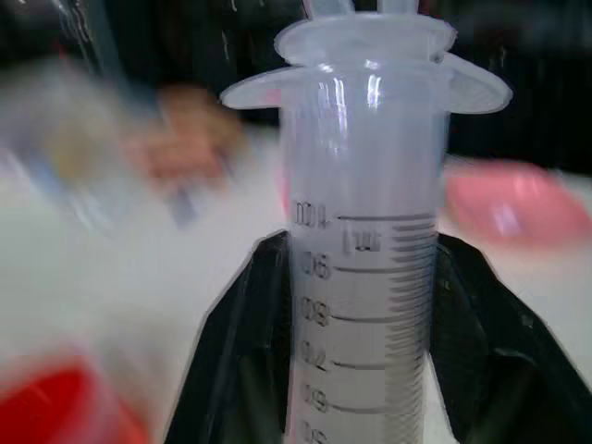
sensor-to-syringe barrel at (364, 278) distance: 72 mm
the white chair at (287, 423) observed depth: Not in the image
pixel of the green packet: Not visible
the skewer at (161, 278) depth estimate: Can't see any skewer
